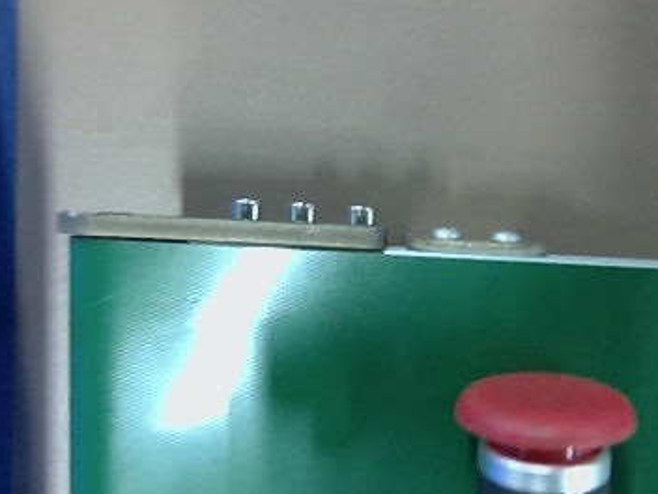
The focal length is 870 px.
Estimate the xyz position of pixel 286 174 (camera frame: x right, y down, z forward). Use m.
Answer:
(-0.013, -0.023, 0.279)

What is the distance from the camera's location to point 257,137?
279 millimetres

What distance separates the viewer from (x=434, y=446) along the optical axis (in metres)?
0.21

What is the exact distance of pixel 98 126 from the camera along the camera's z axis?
0.28 m

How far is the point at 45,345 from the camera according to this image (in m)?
0.29

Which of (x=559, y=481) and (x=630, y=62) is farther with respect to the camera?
(x=630, y=62)

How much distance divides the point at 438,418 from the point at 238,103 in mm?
124

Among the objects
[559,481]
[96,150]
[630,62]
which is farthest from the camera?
[96,150]

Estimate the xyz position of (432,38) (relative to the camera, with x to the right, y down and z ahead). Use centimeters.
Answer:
(3.2, -6.5, 27.1)

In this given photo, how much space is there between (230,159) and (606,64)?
12.1 cm

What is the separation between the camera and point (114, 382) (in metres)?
0.22

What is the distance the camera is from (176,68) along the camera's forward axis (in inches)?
11.04

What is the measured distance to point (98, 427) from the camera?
0.22m

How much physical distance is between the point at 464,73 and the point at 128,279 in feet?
0.41

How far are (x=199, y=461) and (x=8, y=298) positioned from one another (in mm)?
110

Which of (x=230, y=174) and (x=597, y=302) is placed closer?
(x=597, y=302)

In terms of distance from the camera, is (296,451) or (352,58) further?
(352,58)

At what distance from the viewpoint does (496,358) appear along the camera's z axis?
0.685 feet

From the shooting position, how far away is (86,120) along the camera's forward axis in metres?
0.28

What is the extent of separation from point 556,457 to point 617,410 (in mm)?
20

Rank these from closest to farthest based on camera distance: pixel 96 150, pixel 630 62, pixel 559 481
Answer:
1. pixel 559 481
2. pixel 630 62
3. pixel 96 150

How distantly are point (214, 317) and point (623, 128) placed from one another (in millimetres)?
142

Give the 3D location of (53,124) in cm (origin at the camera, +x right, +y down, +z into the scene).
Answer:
(-8.8, -3.9, 28.6)
